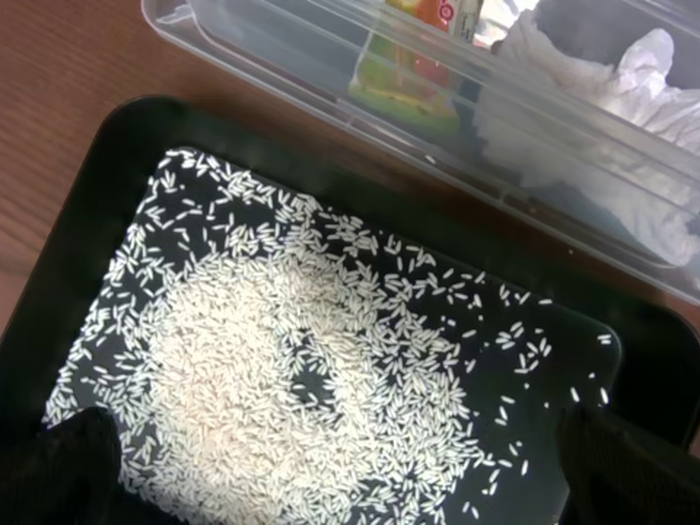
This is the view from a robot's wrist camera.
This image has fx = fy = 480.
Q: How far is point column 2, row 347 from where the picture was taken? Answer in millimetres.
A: 190 mm.
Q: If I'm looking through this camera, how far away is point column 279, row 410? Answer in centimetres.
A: 22.5 cm.
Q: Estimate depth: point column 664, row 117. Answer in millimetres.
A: 206 mm.
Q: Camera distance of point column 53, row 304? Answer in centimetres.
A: 20.9 cm.
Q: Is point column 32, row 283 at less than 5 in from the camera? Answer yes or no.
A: No.
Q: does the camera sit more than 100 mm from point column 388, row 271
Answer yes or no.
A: Yes.
